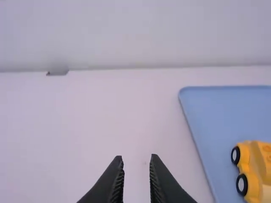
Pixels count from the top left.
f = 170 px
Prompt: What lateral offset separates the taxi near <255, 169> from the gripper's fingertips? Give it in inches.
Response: It comes to 6.2 inches to the right.

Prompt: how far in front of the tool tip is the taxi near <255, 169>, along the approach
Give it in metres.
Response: About 0.088 metres.

